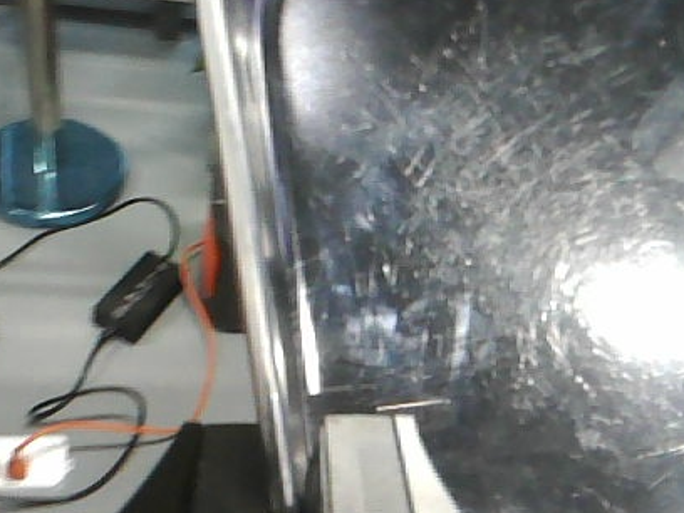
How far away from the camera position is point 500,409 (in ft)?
0.543

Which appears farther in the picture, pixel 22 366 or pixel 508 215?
pixel 22 366

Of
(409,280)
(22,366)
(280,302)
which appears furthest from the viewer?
(22,366)

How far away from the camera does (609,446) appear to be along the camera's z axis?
17.0 cm

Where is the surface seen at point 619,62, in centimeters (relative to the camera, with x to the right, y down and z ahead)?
(5.9, -4.1, 18.1)

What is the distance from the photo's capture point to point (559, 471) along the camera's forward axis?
0.556 ft

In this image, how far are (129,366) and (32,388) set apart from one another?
0.571ft

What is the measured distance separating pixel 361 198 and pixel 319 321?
25mm

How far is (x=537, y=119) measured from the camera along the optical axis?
0.563 feet

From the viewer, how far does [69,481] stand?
1200mm

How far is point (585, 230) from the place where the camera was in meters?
0.171

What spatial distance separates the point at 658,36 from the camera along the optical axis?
184 millimetres

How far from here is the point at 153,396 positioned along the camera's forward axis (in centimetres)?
133.6

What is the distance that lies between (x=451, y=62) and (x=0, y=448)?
4.034 feet

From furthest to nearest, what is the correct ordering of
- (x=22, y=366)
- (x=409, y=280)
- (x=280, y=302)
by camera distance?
(x=22, y=366)
(x=409, y=280)
(x=280, y=302)

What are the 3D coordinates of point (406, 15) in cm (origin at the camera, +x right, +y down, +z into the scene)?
(1.3, -4.8, 16.7)

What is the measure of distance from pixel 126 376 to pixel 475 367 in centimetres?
125.6

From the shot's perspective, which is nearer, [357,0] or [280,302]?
[280,302]

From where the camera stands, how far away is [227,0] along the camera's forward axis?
14.6cm

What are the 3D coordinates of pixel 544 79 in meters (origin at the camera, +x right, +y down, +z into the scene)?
(0.041, -0.037, 0.174)

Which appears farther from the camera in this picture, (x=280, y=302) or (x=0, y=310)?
(x=0, y=310)

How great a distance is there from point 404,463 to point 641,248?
9.8 cm

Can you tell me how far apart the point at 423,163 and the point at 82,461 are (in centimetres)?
118.0
